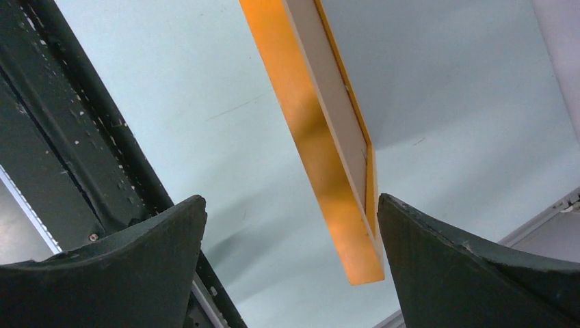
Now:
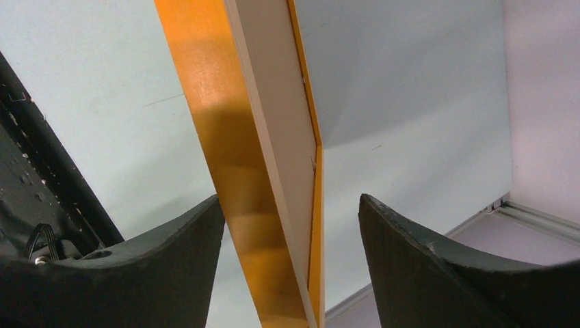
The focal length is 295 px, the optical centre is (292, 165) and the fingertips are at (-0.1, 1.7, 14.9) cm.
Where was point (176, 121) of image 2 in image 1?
[232, 131]
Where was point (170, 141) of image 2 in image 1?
[229, 149]
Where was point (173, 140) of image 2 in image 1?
[231, 148]
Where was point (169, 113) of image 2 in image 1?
[226, 124]
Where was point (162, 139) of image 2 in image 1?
[222, 147]
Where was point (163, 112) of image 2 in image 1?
[221, 124]
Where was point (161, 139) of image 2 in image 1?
[221, 147]
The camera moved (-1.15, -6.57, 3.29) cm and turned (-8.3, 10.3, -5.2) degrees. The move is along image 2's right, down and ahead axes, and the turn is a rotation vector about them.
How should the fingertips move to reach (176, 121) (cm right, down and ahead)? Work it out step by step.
Same point in image 1: (232, 131)
Lens distortion: small
With the camera's turn undone = (232, 131) rotated by (8.3, -10.3, 5.2) degrees = (177, 75)
Shift in y = 75 - 121 = -46 px
Pixels from centre = 75 - 165 = -90 px
Depth = (focal length * move down - pixels from centre * move ahead) / shift = (295 * (-6.57) - (-90) * 3.29) / (-46) = (-1938.15 - (-296.1)) / (-46) = -1642.05 / (-46) = 35.7 cm
Right of the camera ≈ -14.2 cm
Down from the camera ≈ -5.4 cm
From the fingertips = (right, down, depth) - fingertips = (-14.2, -5.4, 35.7) - (-0.1, 1.7, 14.9) = (-14.1, -7.1, 20.8) cm
If I closed now, would that point be between the fingertips? no
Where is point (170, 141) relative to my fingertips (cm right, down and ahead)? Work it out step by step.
Same point in image 1: (229, 149)
Lens distortion: small
With the camera's turn undone = (229, 149) rotated by (8.3, -10.3, 5.2) degrees = (173, 95)
Shift in y = 95 - 141 = -46 px
Pixels from centre = 95 - 165 = -70 px
Depth = (focal length * move down - pixels from centre * move ahead) / shift = (295 * (-6.57) - (-70) * 3.29) / (-46) = (-1938.15 - (-230.3)) / (-46) = -1707.85 / (-46) = 37.1 cm
Right of the camera = (x - centre x) * depth / focal length = (170 - 292) * 37.1 / 295 = -15.3 cm
Down from the camera = (y - centre y) * depth / focal length = (141 - 165) * 37.1 / 295 = -3.0 cm
From the fingertips = (right, down, depth) - fingertips = (-15.3, -3.0, 37.1) - (-0.1, 1.7, 14.9) = (-15.2, -4.7, 22.2) cm
If I closed now, would that point be between the fingertips? no
